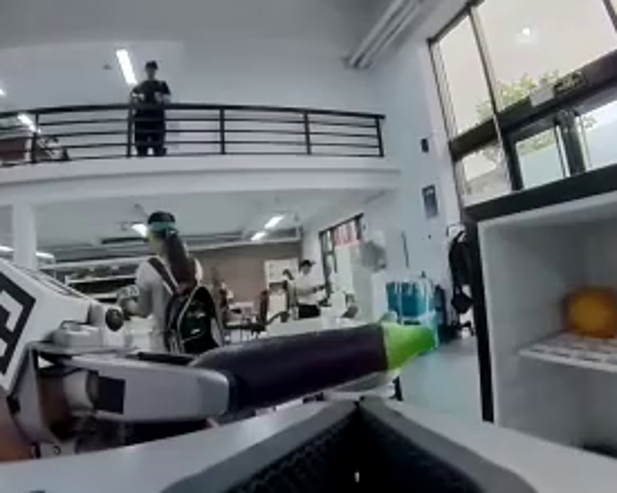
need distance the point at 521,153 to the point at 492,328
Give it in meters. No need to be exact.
3.74 meters

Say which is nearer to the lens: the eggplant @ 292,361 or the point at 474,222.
the eggplant @ 292,361

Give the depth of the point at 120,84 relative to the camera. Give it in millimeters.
4123 millimeters

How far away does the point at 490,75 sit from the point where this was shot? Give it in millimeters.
3330 millimeters

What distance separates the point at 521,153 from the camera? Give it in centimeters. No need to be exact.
320 centimeters

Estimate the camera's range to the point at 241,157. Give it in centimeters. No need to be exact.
428 centimeters

